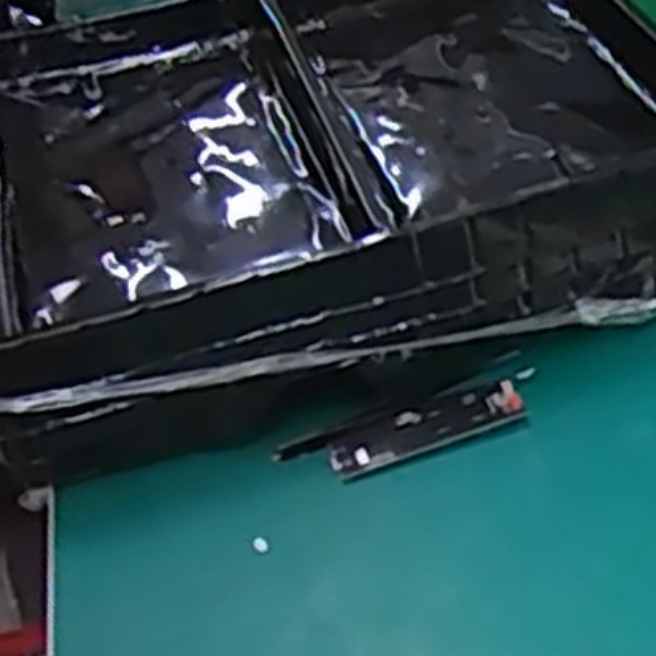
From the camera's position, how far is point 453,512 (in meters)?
0.536

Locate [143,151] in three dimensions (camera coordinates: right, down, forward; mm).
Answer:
(-98, -94, 657)

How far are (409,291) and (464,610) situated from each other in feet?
0.477

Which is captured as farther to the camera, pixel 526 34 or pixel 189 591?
pixel 526 34

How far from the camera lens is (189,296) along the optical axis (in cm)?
53.8

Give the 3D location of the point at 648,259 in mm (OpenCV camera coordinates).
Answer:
(156, -33, 577)

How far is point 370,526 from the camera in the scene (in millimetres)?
537

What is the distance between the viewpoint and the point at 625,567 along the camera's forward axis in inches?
19.69

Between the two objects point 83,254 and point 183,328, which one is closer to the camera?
point 183,328

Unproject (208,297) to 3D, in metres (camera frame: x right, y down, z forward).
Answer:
(-0.052, -0.013, 0.536)

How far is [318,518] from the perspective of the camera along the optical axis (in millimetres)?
545

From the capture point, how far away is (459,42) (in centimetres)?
73.6

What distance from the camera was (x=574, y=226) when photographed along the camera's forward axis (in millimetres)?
556

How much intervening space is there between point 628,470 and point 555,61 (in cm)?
29.0

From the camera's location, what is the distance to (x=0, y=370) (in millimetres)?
534

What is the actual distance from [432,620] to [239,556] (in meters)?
0.091

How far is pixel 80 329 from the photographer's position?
1.739ft

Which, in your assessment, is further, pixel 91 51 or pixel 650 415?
pixel 91 51

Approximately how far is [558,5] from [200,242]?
0.917 ft

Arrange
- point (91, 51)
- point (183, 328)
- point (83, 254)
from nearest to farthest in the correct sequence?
point (183, 328)
point (83, 254)
point (91, 51)

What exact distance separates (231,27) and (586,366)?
12.65 inches

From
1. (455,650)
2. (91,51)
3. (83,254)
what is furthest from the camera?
(91,51)

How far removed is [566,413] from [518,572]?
0.091 metres
